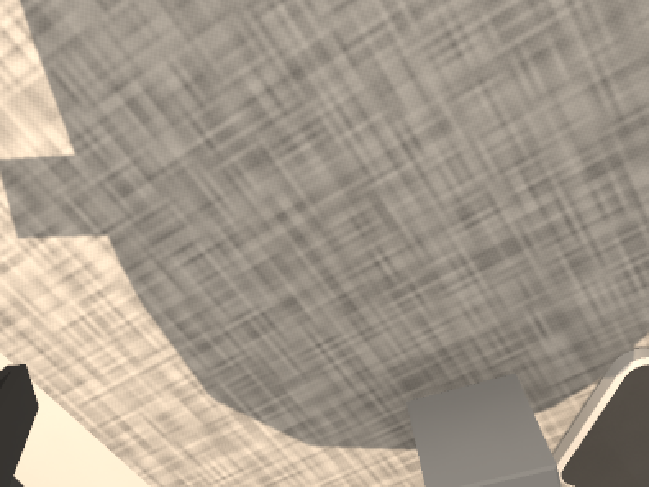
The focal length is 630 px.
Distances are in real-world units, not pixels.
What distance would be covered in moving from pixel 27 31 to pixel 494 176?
15.4 cm

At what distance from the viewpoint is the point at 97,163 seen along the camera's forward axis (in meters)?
0.204

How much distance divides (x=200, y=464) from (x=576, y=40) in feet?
0.731

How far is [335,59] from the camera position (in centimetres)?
19.0

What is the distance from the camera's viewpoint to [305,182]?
212 mm

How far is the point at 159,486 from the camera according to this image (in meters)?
0.288

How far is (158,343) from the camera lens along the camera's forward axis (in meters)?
0.245

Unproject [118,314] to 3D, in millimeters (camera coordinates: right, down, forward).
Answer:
(-77, 26, 237)

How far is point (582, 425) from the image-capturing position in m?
0.270

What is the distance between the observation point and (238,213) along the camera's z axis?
21.7 centimetres

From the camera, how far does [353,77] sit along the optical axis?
0.193 m

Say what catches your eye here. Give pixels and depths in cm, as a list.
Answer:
- cube (489, 473): 22.9 cm

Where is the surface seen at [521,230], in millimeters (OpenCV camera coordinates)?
(68, -5, 226)
